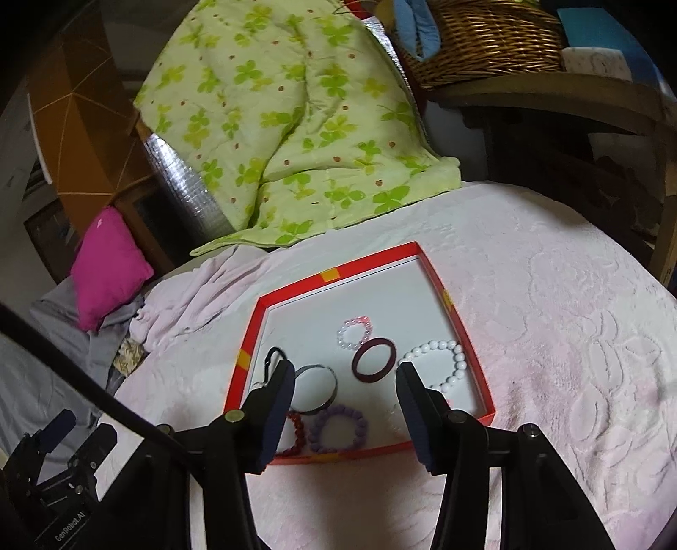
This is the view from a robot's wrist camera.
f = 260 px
What's the depth to the point at (380, 179)?
The estimated depth of the point at (380, 179) from the camera is 650mm.
What's the depth to the point at (340, 338)?
The estimated depth of the point at (340, 338) from the camera is 308mm.
What's the depth to the point at (350, 357)?
The estimated depth of the point at (350, 357) from the camera is 285mm.
What's the depth to the point at (397, 204)?
The estimated depth of the point at (397, 204) from the camera is 551mm.
What's the depth to the point at (411, 471)?
The estimated depth of the point at (411, 471) from the camera is 173mm.
What's the depth to the point at (250, 312)?
The estimated depth of the point at (250, 312) from the camera is 465mm.
How far into the scene is the point at (154, 233), counting from the camera?
The range from the camera to the point at (154, 233) is 796mm.
